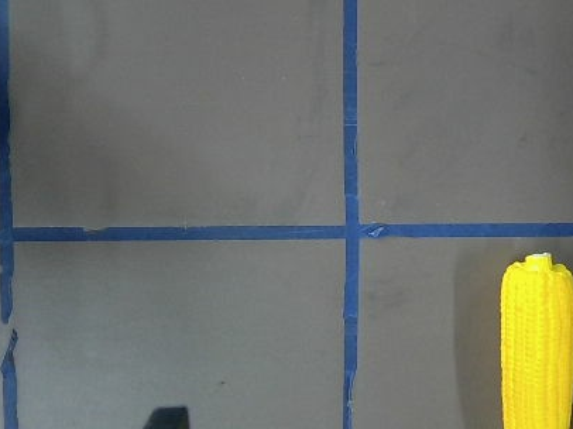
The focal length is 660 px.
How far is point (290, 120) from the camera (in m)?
0.46
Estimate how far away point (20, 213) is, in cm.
46.0
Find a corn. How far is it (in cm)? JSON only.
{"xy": [537, 287], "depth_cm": 43.4}
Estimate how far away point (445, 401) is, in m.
0.48
